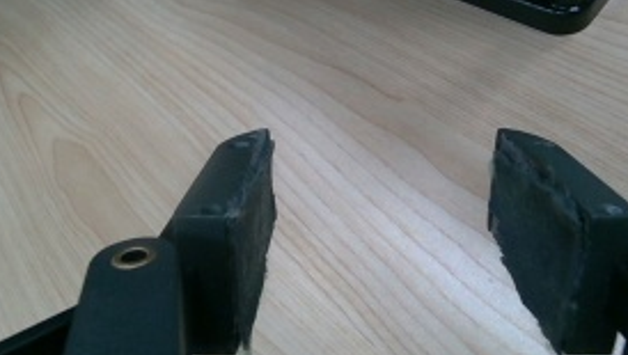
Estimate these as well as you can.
<question>Can you tell how far the spot at pixel x=383, y=328 is from the camera, in cm? Just the number.</question>
<answer>17.9</answer>
<question>In this picture, how far from the camera is the spot at pixel x=198, y=195, in cm? Just the number.</question>
<answer>7.6</answer>
<question>depth from camera for the spot at pixel x=53, y=289
Measure in cm. Just the number.</question>
<answer>23.7</answer>
<question>Next: depth of the spot at pixel x=205, y=60 minus depth of the spot at pixel x=379, y=108. Measure in cm. Just the number.</question>
<answer>5.4</answer>
<question>camera to the spot at pixel x=448, y=92 distance pls
Measure in cm. Just the number.</question>
<answer>21.5</answer>
